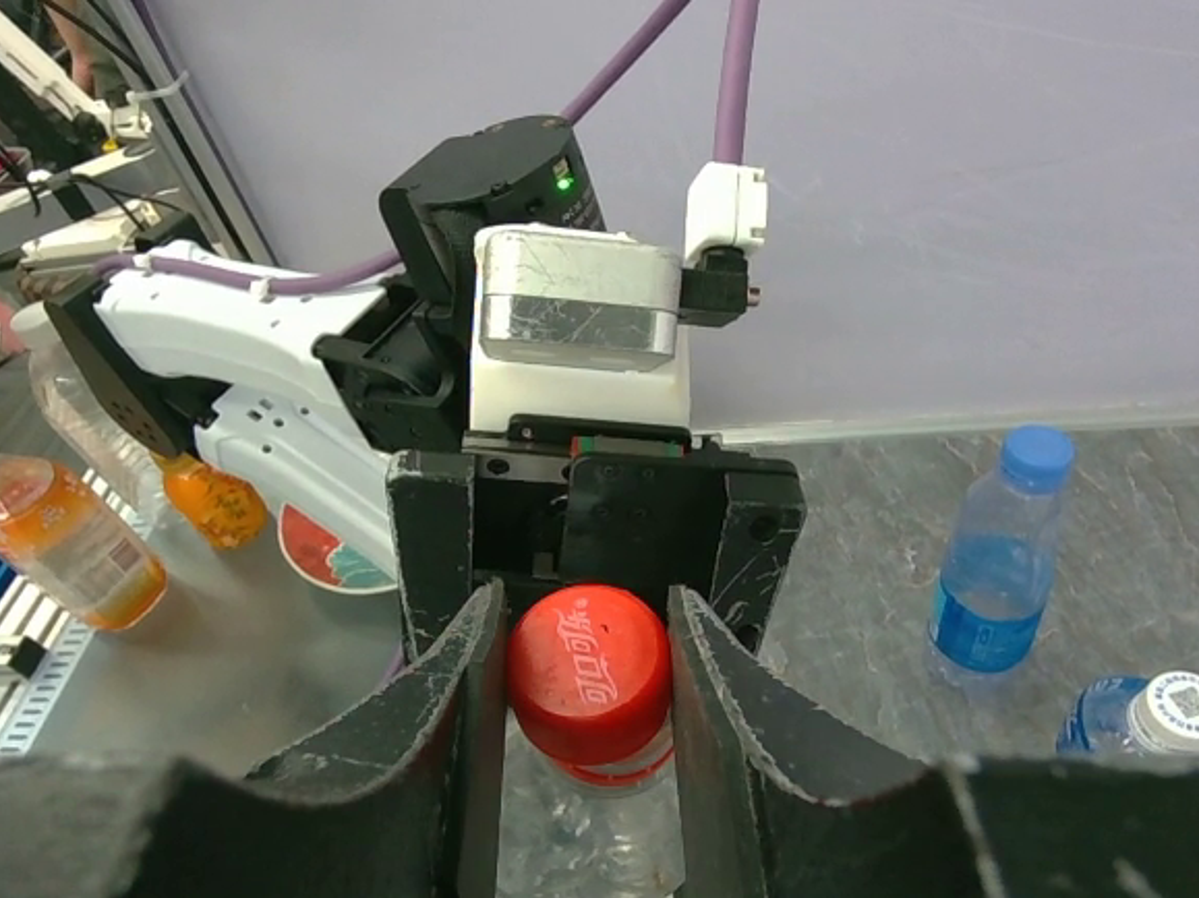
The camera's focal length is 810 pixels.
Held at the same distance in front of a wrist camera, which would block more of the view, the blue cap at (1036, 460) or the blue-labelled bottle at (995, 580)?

the blue-labelled bottle

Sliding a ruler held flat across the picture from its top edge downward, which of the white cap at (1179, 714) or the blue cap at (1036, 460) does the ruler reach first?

the blue cap

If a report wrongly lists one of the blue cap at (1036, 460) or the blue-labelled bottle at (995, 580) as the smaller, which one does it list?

the blue-labelled bottle

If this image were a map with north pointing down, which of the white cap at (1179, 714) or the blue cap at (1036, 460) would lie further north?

the white cap

